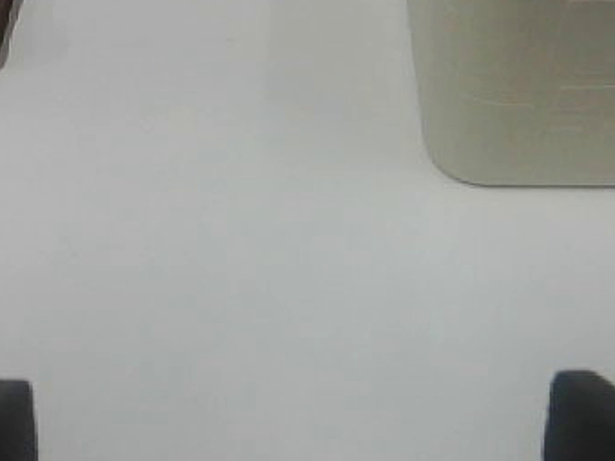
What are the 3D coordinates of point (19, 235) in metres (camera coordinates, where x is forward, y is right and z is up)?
(0.446, -0.142, -0.002)

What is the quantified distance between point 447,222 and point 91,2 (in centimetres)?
26.8

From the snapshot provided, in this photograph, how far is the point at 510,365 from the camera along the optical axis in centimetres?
40.1

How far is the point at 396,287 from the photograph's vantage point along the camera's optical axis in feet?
1.400

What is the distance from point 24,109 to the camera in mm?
500

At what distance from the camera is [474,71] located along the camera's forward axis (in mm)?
390

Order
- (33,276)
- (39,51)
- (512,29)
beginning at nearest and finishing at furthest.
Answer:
(512,29) → (33,276) → (39,51)

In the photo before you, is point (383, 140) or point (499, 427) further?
point (383, 140)

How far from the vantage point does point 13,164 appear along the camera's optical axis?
474mm

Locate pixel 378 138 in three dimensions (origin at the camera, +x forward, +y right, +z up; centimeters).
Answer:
(48.8, 3.8, 4.9)

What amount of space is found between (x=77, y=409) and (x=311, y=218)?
0.145 m

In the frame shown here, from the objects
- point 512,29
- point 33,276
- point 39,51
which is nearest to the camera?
point 512,29

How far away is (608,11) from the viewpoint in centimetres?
34.9

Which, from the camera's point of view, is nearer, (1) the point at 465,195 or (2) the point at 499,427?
(2) the point at 499,427

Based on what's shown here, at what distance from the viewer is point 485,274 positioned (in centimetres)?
43.1

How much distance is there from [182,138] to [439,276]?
0.521ft

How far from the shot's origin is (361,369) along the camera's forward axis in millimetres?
399

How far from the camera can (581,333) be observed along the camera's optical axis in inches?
16.20

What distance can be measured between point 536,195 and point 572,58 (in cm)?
10.2

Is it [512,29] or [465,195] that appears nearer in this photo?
[512,29]

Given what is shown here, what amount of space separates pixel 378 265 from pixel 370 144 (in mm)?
81

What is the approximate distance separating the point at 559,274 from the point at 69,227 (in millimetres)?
238

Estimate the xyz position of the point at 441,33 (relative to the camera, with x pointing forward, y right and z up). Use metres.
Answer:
(0.396, 0.059, 0.086)
